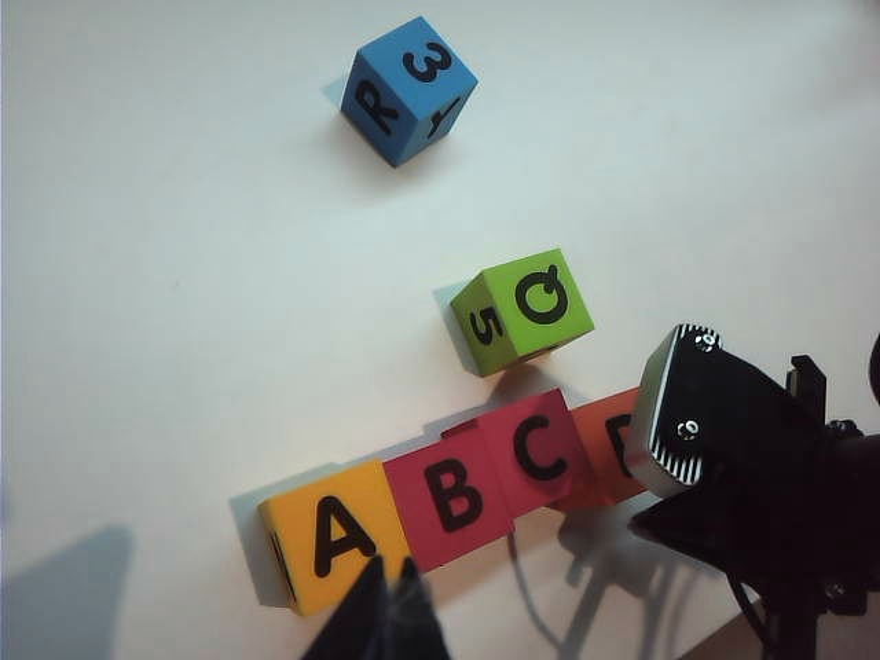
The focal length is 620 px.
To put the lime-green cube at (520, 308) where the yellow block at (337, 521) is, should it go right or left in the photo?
Left
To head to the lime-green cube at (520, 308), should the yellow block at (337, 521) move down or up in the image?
Up
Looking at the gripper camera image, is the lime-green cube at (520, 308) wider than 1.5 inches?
Yes
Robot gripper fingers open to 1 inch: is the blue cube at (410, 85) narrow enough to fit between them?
No
